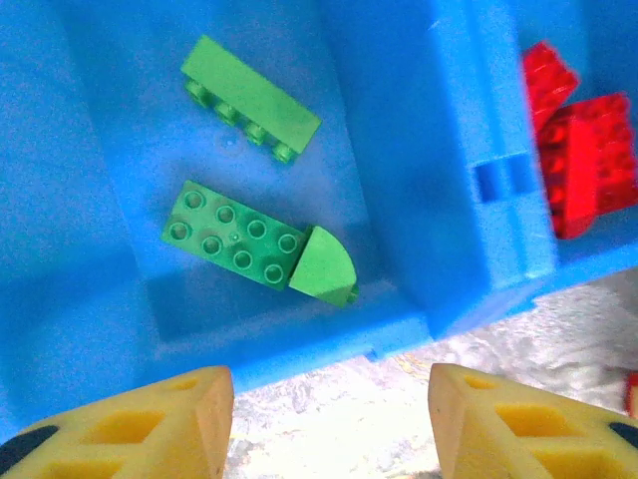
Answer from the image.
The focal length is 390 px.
Q: In the camera view, is neither 'the gripper is left of the green brick at column 209, row 225' nor 'the green brick at column 209, row 225 is right of the gripper' false?
A: no
Q: Of the two sideways gaps around the green brick at column 209, row 225, is the gap to the left border the smaller one?
A: yes
Q: To look directly at the blue tray at column 417, row 170, should a person facing the camera head-on turn left or right?
A: left
Q: If the blue tray at column 417, row 170 were slid straight up to the top edge of the photo, would it still be in the right half?
A: yes
